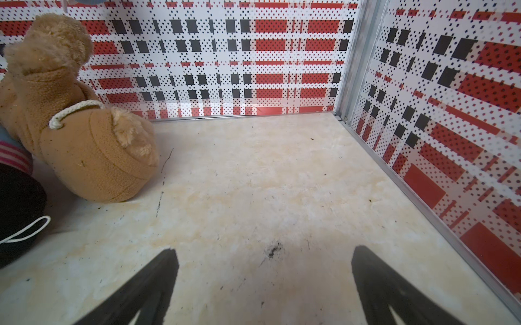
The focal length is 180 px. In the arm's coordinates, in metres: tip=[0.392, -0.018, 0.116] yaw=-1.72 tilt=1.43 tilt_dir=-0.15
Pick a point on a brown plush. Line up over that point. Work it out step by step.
Brown plush: at (100, 153)
Where the gripper would land: below the image
Gap right in the image ≈ -0.179 m
Gap up in the image ≈ 0.118 m
Image right, in the arm's axes = (cos(yaw), sin(yaw)) = (cos(-1.72), sin(-1.72)) = (-0.149, -0.989)
Image up, in the arm's axes = (-sin(yaw), cos(yaw)) = (0.989, -0.149)
Move = gap right * image right + gap up * image up = -0.179 * (-0.149, -0.989) + 0.118 * (0.989, -0.149) = (0.143, 0.159) m
Goal = tip + move = (0.392, -0.018) + (0.143, 0.159) = (0.535, 0.141) m
Distance to move = sqrt(0.143^2 + 0.159^2) = 0.214 m
Lined up already (within 0.02 m)? 0.214 >= 0.02, so no
